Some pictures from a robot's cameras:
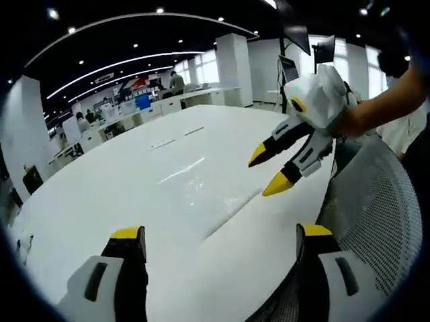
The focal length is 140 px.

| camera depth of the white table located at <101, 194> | 1.1 ft. |
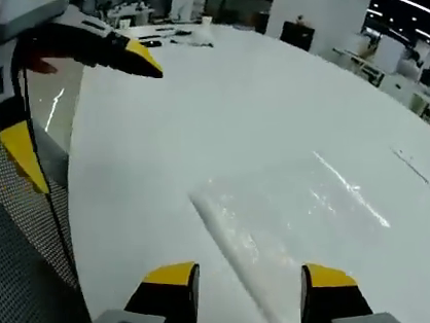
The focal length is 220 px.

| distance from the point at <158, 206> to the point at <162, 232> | 0.1 ft. |
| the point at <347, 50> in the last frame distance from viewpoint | 6.0 ft. |
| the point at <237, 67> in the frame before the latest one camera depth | 11.3 ft. |
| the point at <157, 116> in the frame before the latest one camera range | 7.0 ft. |
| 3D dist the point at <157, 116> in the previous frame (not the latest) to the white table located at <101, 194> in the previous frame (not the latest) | 6.9 ft. |
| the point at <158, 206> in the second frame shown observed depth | 0.7 ft. |
